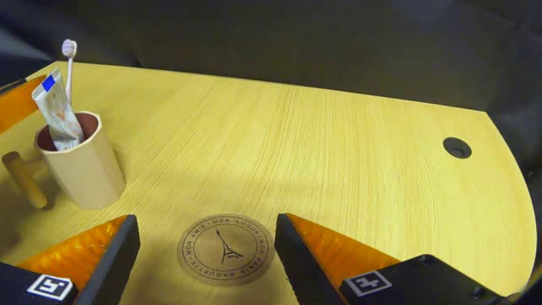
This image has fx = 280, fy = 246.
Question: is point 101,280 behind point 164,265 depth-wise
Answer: No

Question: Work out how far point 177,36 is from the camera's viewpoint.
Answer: 44 centimeters

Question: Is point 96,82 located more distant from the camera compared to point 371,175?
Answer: Yes

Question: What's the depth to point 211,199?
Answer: 29 centimeters

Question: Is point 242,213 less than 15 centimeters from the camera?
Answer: No

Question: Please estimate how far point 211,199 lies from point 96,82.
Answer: 43 centimeters

